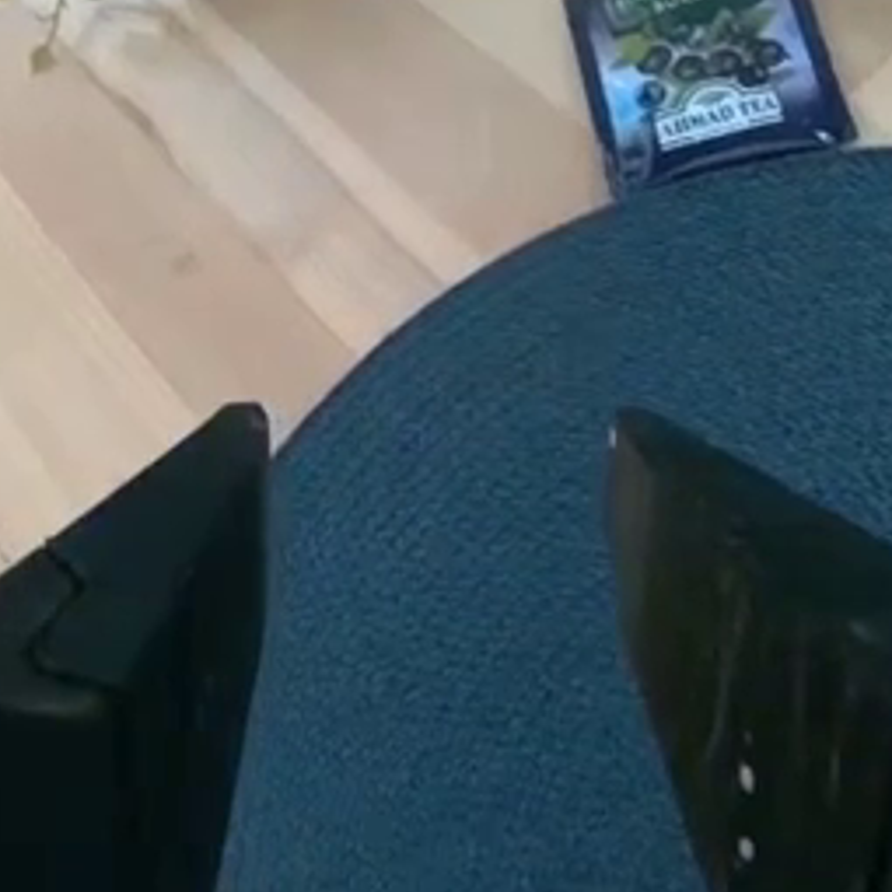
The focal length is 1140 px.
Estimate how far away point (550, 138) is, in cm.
32.9
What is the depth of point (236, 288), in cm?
35.1
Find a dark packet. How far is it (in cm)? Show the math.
Location: (711, 89)
Edge pixels: (589, 98), (816, 26)
Size in the image = √((816 - 589)² + (98 - 26)²) = 238 px
Physical size ≈ 6.3 cm
Depth = focal length · physical size / size in the image = 1140 · 6.3 / 238 = 30.2 cm
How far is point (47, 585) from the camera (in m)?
0.071
